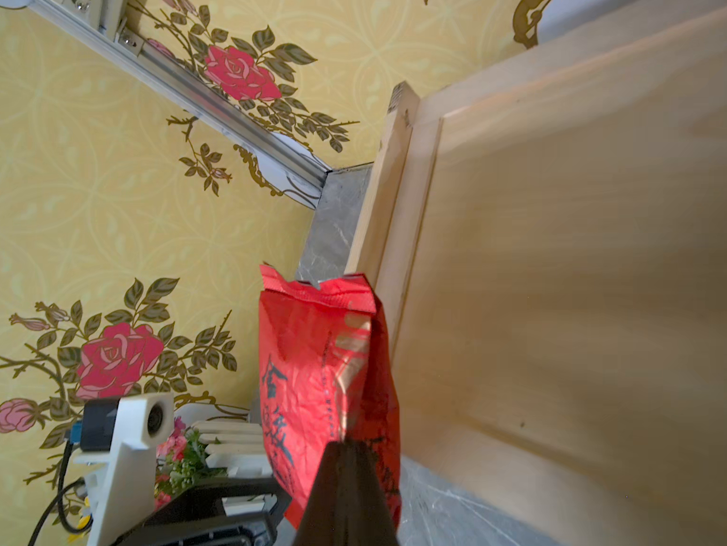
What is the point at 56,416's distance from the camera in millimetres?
449

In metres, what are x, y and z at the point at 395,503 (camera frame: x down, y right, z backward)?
(0.070, 0.010, -0.105)

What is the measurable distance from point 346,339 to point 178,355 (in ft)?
1.922

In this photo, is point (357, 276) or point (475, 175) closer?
point (357, 276)

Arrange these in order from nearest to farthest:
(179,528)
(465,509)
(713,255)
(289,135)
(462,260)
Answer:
1. (713,255)
2. (462,260)
3. (179,528)
4. (465,509)
5. (289,135)

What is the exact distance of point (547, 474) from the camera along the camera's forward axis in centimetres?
10.4

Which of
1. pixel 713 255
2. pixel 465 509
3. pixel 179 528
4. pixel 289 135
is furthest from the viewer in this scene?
pixel 289 135

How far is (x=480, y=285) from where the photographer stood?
136 mm

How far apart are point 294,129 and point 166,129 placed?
0.218 meters

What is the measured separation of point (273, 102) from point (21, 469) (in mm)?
641

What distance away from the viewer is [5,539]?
419 millimetres

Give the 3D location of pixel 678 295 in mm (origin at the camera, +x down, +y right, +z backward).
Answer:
(6, 89, -98)

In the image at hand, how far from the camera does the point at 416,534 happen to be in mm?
327

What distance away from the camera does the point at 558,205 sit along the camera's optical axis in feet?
0.415

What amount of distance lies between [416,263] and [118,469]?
22.2 centimetres

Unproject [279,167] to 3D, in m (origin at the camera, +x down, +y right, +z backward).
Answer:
(-0.205, -0.177, -0.658)

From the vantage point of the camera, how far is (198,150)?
559 mm

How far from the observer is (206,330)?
1.952 feet

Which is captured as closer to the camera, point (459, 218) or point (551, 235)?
point (551, 235)

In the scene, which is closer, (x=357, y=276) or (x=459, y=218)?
(x=357, y=276)

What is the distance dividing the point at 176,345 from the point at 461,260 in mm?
582

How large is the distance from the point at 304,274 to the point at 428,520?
41.3cm

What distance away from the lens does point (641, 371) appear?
0.321 feet
